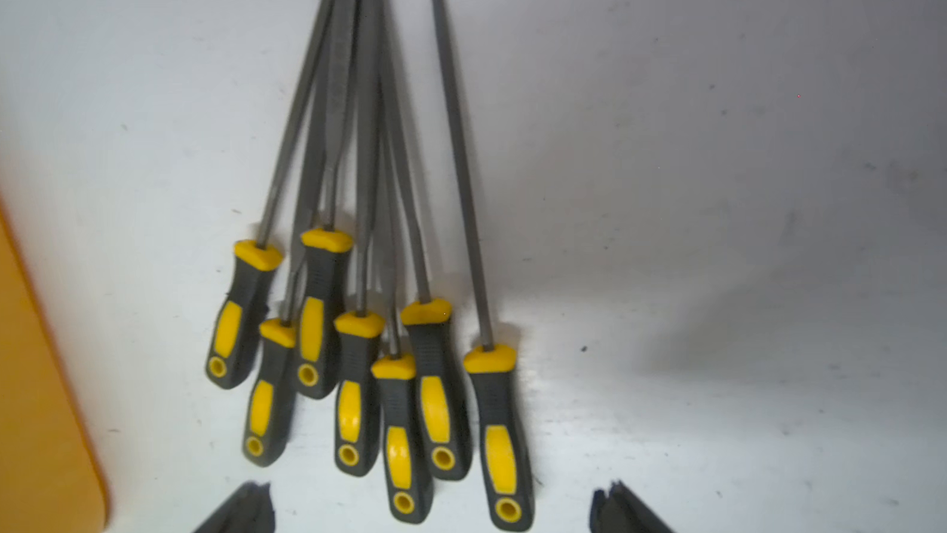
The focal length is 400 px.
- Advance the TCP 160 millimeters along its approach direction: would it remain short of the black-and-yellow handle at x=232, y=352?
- nope
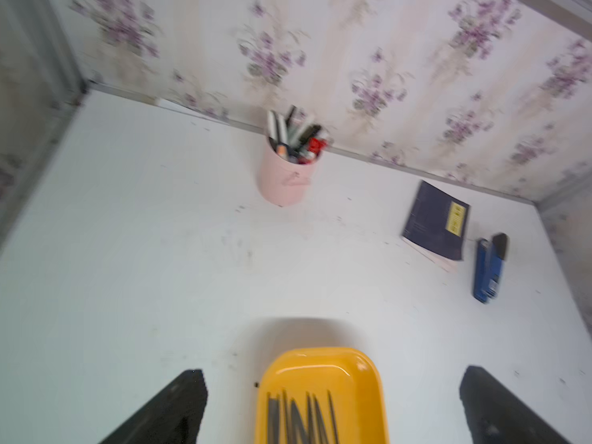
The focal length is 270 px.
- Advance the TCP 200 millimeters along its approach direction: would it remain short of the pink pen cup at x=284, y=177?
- yep
